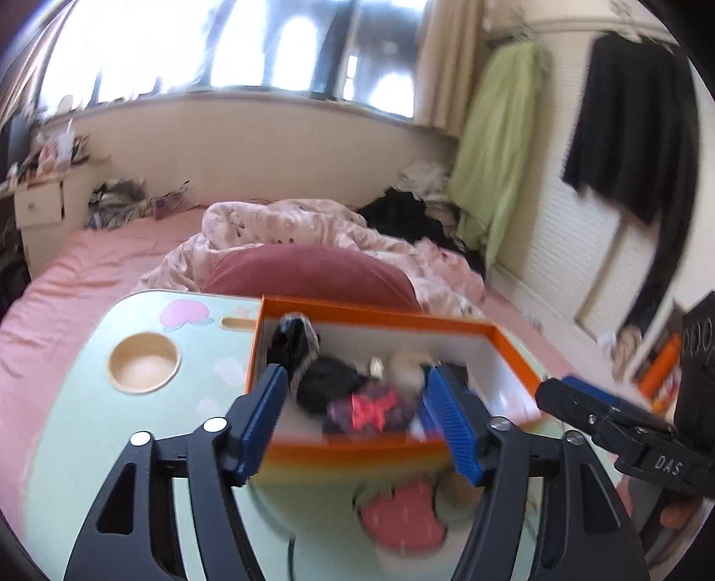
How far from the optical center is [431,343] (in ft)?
0.835

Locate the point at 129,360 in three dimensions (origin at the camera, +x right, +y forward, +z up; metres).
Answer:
(-0.208, 0.184, -0.056)

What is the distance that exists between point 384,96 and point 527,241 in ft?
3.385

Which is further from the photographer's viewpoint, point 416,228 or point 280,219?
point 416,228

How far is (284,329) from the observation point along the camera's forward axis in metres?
0.191

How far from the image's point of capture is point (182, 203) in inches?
40.73

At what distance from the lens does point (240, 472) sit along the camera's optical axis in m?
0.057

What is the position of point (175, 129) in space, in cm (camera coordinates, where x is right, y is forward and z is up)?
(-83.9, 88.4, 79.0)

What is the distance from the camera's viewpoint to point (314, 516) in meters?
0.130

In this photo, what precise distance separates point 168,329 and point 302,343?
15.4 centimetres

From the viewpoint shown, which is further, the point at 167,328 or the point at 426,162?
the point at 426,162

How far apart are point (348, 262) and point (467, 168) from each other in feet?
3.232

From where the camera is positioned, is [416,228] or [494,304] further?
[416,228]

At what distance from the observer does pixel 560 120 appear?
2.239 feet

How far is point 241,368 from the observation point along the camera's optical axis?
21.8cm

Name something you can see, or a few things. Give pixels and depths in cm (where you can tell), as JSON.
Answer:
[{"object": "green desk", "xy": [76, 402]}, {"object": "orange box", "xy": [514, 353], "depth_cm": 23.0}]

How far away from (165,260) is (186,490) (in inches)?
23.77

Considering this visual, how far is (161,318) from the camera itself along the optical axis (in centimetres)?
23.6
